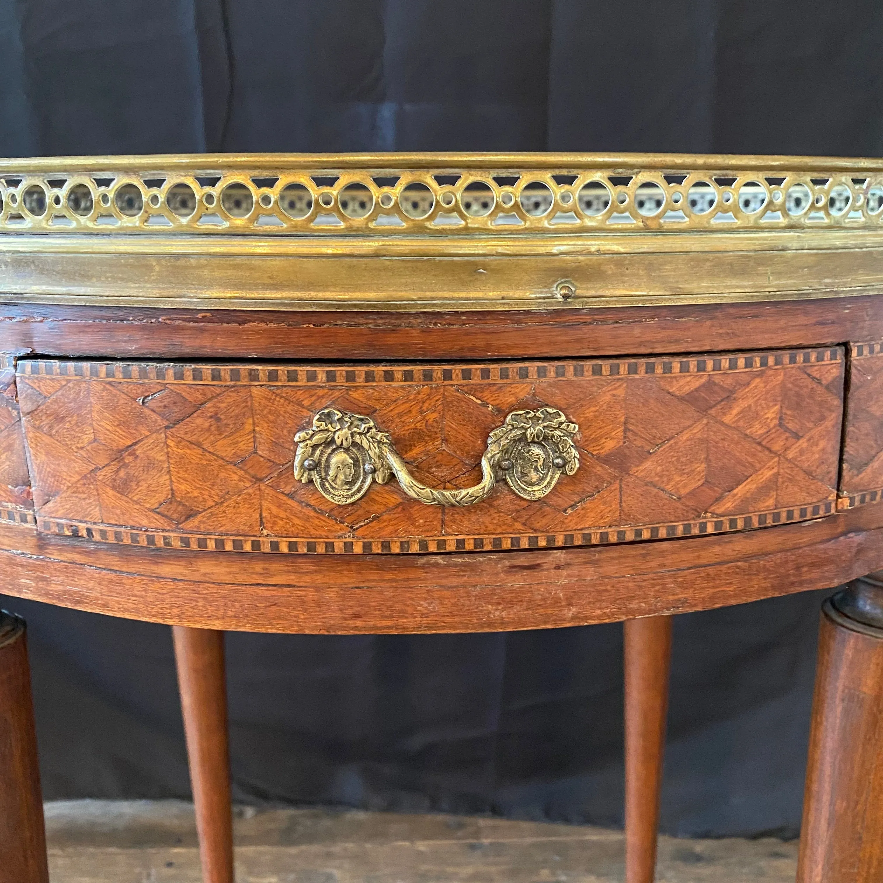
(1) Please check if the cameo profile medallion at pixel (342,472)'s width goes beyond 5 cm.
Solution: No.
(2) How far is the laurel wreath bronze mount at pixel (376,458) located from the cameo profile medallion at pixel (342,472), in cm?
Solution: 1.4 cm.
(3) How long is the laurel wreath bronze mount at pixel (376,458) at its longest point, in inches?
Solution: 4.1 in.
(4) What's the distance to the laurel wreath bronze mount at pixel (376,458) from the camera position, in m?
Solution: 0.489 m.
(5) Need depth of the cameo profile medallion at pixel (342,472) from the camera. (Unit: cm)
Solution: 49.1 cm.
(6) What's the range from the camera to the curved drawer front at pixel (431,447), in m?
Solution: 0.493 m.
